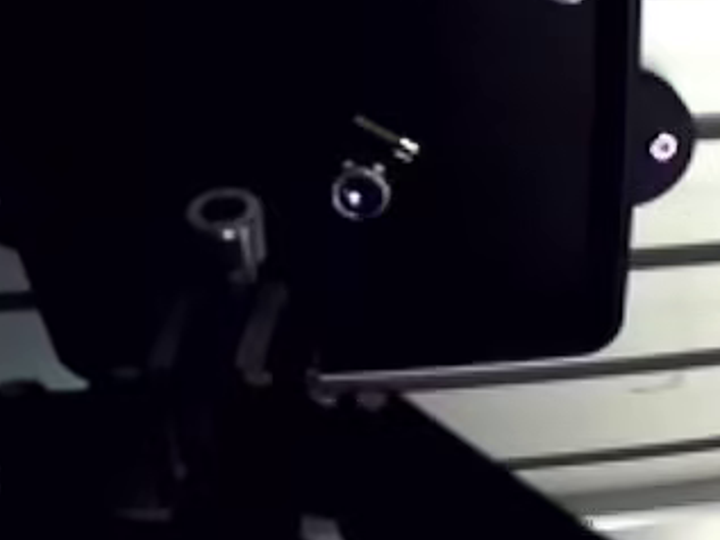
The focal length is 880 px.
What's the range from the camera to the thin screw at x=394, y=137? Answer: Approximately 0.258 metres.
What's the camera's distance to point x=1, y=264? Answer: Approximately 0.304 metres.
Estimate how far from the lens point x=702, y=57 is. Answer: Approximately 0.250 metres.
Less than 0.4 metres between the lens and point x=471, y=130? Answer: Yes.
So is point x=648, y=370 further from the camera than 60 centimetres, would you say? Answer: No.
